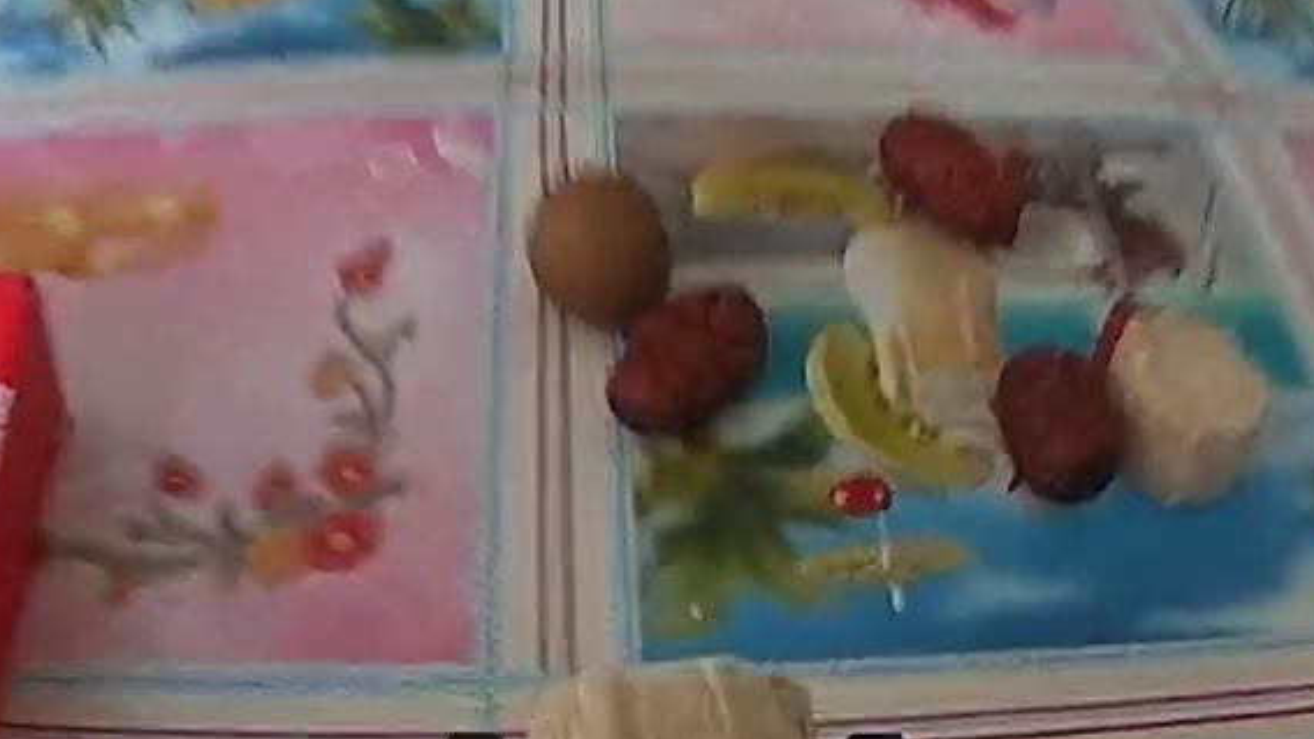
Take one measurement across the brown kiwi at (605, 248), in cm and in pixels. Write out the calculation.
Physical size ≈ 2.2 cm
Edge pixels: (532, 273), (666, 229)
Size in pixels = sqrt((666 - 532)^2 + (273 - 229)^2) = 141 px
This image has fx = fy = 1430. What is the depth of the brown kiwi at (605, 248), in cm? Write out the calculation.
Distance from the camera = focal length * physical size / size in pixels = 1430 * 2.2 / 141 = 22.3 cm
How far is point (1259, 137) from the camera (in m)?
0.28
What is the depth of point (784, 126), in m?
0.27
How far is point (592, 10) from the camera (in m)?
0.29
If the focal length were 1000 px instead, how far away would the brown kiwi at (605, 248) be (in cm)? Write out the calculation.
Distance from the camera = focal length * physical size / size in pixels = 1000 * 2.2 / 141 = 15.6 cm
